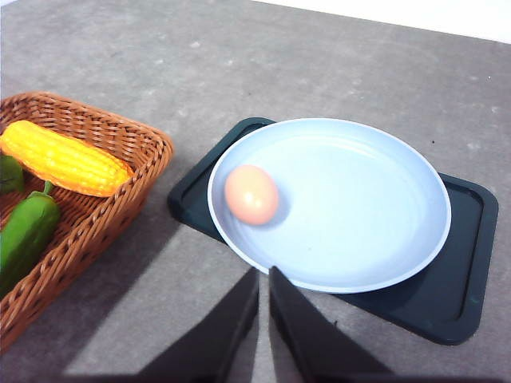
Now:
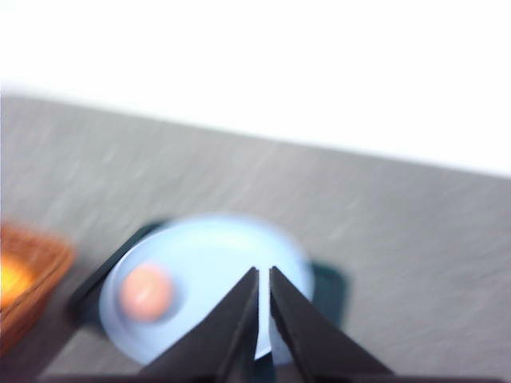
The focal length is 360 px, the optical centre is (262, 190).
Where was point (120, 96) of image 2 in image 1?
out of view
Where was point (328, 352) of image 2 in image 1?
on the gripper
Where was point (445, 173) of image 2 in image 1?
out of view
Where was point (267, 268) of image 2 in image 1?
[392, 177]
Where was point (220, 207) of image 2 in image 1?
[327, 103]
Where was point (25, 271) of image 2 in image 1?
[125, 159]
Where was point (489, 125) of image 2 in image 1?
out of view
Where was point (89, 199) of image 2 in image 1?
[181, 88]
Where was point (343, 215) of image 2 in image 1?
[485, 119]
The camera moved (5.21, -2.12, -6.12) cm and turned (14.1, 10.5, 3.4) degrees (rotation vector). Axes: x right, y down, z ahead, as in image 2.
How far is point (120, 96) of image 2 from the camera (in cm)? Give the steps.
Same point in image 1: out of view, so can't triangulate
Depth by eye: about 78.3 cm
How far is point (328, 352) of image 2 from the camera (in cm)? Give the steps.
Same point in image 1: it moves with the camera, so can't triangulate
Depth by eye: about 7.2 cm
